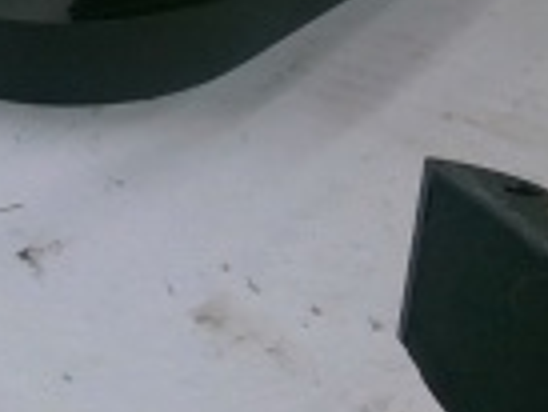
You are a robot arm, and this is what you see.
I need to know which is nearer the camera, the point at (474, 134) or the point at (242, 330). Reply in plain English. -> The point at (242, 330), by the look of it.
I need to know which is nearer the camera, the point at (94, 138) or the point at (34, 226). Reply in plain English. -> The point at (34, 226), by the look of it.
How far is the point at (86, 138) from where the picture was taken? Reply in plain English. -> Depth: 11 inches.
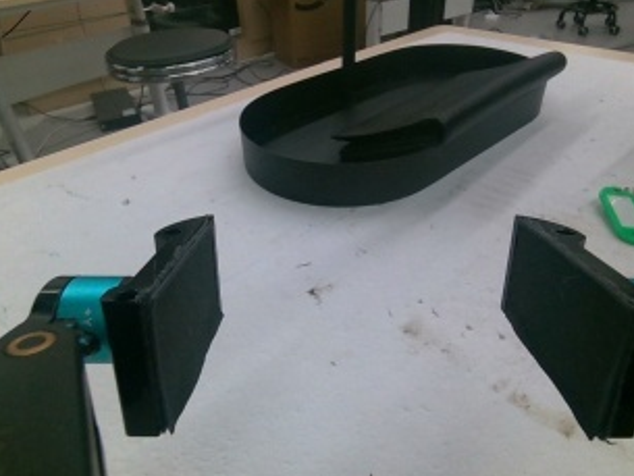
I need to know which is nearer the camera, the point at (435, 420) or the point at (385, 310). Reply in plain English. -> The point at (435, 420), by the look of it.
I need to know which is nearer the camera, the point at (281, 144) or the point at (140, 238). Reply in plain English. -> The point at (140, 238), by the look of it.
How far is the point at (327, 198) from where the picture was taken? Reply in plain English. -> Depth: 11 inches.
